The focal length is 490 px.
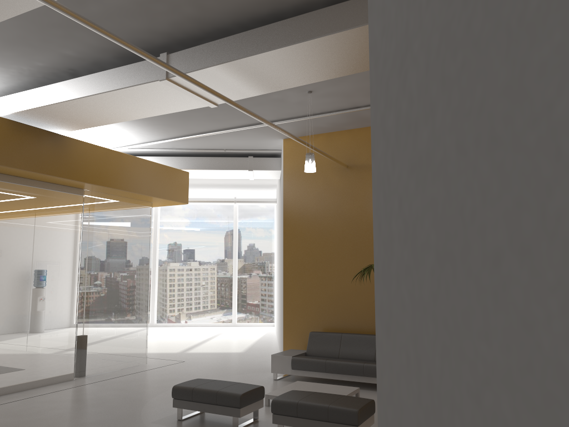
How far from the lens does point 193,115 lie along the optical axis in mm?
8512

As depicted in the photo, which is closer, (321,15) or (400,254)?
(400,254)

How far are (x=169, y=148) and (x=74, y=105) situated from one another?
4010 millimetres

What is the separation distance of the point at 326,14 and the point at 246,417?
187 inches

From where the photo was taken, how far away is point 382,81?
5.00 feet

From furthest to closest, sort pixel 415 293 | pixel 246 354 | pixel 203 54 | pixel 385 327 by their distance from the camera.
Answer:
pixel 246 354 → pixel 203 54 → pixel 385 327 → pixel 415 293

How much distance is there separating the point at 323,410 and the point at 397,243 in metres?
4.22

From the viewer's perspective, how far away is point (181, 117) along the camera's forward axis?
860cm

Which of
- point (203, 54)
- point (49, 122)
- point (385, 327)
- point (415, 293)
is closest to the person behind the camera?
point (415, 293)

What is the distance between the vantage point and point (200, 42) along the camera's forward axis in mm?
5870

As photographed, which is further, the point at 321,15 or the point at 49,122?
the point at 49,122

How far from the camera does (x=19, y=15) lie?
527cm

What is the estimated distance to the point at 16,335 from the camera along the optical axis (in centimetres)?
753

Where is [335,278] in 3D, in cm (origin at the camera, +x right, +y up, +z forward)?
(95, -121, 911)

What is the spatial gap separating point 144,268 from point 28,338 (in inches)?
107

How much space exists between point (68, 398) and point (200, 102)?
4.62 m

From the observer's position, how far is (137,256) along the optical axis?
32.3 ft

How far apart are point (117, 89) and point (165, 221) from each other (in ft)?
39.3

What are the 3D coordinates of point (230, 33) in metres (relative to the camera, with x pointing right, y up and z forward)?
(-0.61, 2.06, 5.64)

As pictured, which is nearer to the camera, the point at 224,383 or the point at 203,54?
the point at 203,54

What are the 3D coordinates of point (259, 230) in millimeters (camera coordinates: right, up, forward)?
(-895, -613, 17826)

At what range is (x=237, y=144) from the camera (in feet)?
34.0

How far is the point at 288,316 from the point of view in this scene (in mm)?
9483
